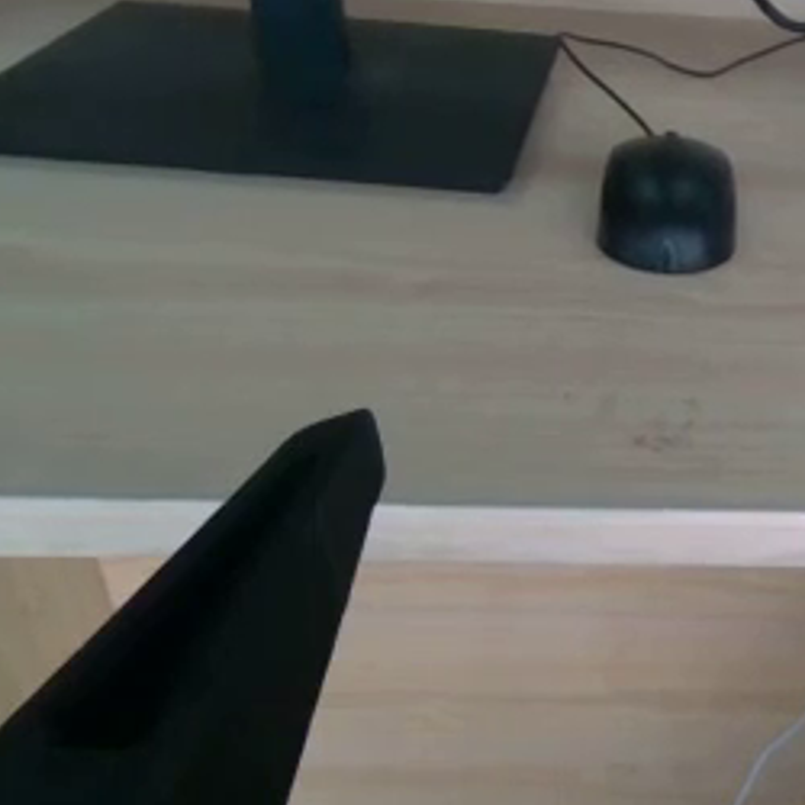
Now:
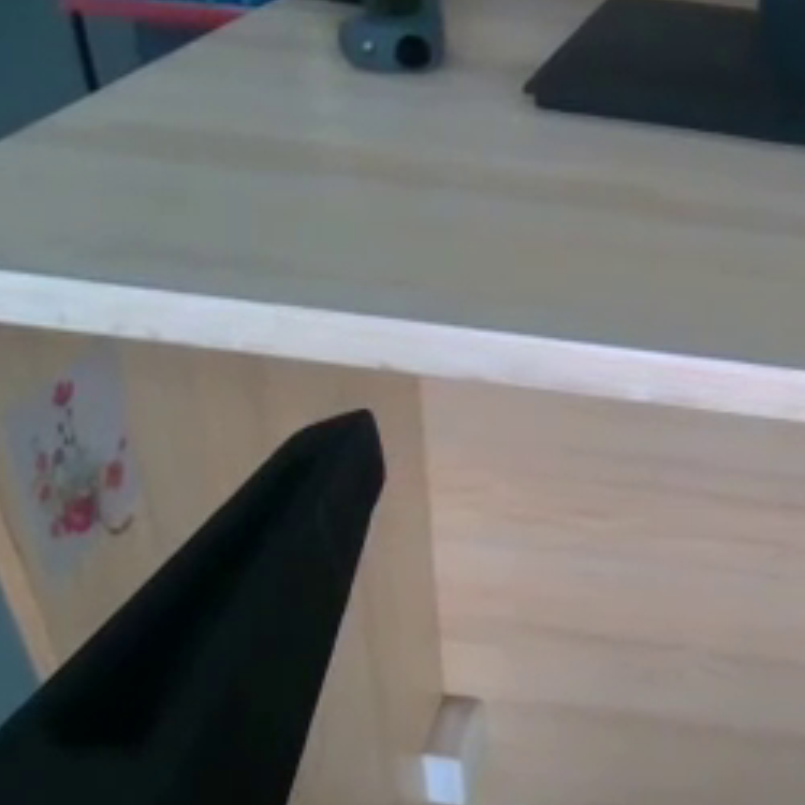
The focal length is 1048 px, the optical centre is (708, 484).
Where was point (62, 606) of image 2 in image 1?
out of view
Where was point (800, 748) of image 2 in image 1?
[562, 781]
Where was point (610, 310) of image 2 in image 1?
out of view
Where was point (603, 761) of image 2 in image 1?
out of view
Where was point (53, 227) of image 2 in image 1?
out of view
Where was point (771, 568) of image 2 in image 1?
[486, 604]
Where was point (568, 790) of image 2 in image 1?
out of view
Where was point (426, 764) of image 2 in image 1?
out of view
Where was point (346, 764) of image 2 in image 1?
out of view
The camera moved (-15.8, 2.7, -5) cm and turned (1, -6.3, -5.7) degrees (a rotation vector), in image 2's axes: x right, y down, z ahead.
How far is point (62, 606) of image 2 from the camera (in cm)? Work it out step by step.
Match in image 1: out of view, so can't triangulate
Estimated depth ≈ 48.3 cm
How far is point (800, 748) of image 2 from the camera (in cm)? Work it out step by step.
Match in image 1: (562, 781)
Lens distortion: small
Corrected for the turn = (562, 781) rotated by (-1, 6.3, 5.7) degrees = (648, 787)
Shift in x = 648 - 800 = -152 px
Pixels from centre = 648 - 708 = -60 px
Depth = (focal length × move right - pixels from centre × move ahead) / shift = (1048 × (-15.8) - (-60) × (-5)) / (-152) = (-16558.4 - 300) / (-152) = -16858.4 / (-152) = 110.9 cm
